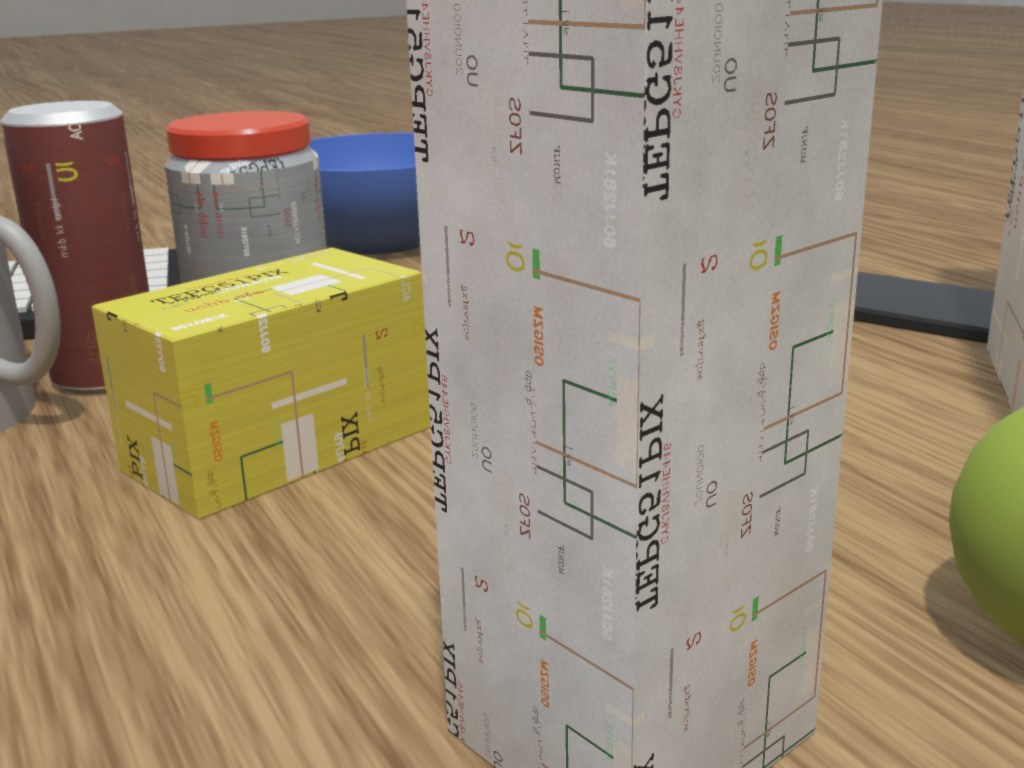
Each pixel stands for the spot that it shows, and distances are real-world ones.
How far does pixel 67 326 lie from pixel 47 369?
0.145 ft

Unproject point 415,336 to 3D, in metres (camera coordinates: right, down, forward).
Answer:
(-0.041, -0.020, 0.471)

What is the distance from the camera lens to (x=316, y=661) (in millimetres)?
332

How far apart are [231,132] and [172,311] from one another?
0.155 metres

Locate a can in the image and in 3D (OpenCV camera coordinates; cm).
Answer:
[78, 219], at (-19.8, -7.5, 50.6)

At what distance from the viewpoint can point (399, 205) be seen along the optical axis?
0.727 m

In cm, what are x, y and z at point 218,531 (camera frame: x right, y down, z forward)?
(-10.8, 5.4, 40.8)

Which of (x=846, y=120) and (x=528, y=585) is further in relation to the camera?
(x=528, y=585)

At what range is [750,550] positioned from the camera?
250 millimetres

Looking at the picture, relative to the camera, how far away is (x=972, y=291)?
632 mm

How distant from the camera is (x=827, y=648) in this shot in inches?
13.05

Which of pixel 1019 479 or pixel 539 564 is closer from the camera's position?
pixel 539 564

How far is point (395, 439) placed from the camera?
478mm

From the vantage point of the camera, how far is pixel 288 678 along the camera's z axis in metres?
0.325

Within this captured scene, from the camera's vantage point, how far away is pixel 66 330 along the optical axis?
20.64 inches

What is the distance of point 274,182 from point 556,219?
371 millimetres

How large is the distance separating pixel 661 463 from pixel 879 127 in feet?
3.700

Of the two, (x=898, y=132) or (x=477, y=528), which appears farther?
(x=898, y=132)
